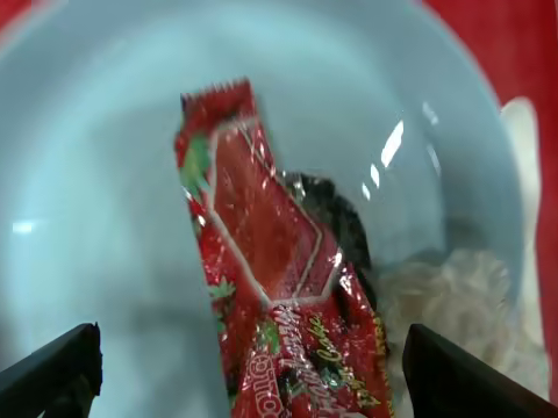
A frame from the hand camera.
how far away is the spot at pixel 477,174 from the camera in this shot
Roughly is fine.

Around 15 cm.

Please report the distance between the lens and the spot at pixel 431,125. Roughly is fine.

15 cm, roughly.

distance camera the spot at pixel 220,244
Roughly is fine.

11 cm or so.

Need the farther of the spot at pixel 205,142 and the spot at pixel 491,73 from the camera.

The spot at pixel 491,73 is further.

